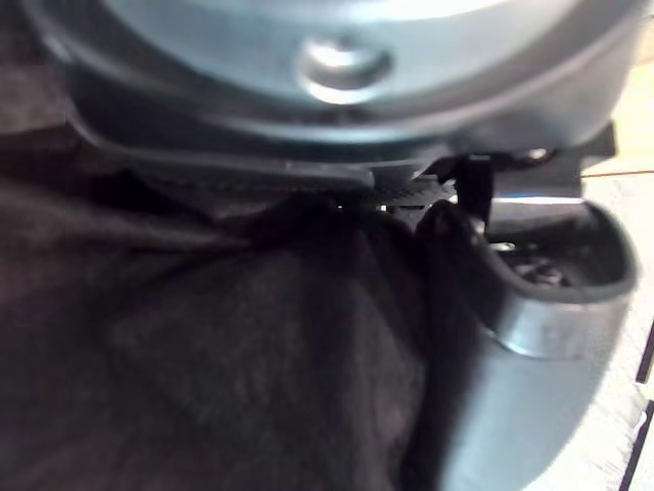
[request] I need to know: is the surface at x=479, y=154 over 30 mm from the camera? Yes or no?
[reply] Yes.
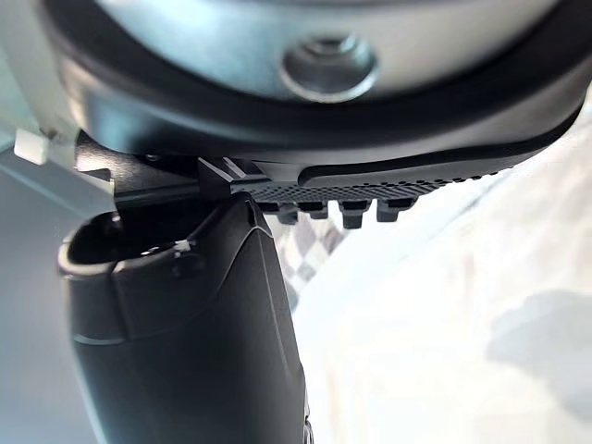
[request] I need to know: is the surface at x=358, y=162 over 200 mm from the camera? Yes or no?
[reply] No.
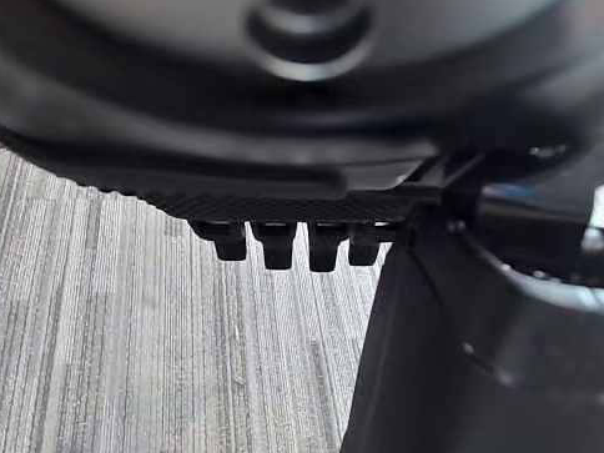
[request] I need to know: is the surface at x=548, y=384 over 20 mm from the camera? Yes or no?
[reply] Yes.
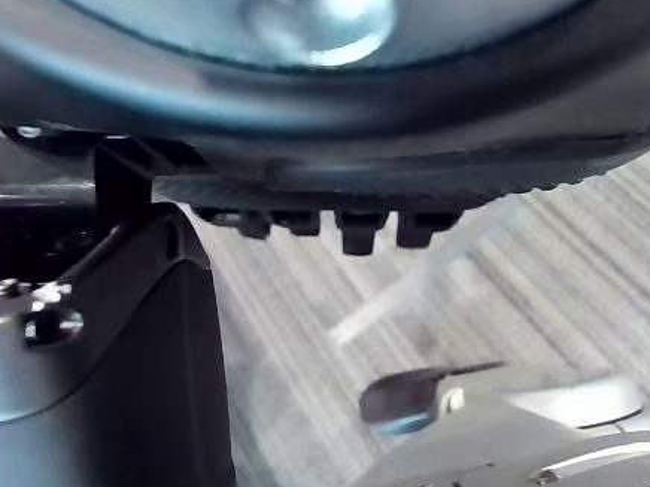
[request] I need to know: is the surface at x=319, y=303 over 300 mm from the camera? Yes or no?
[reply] Yes.
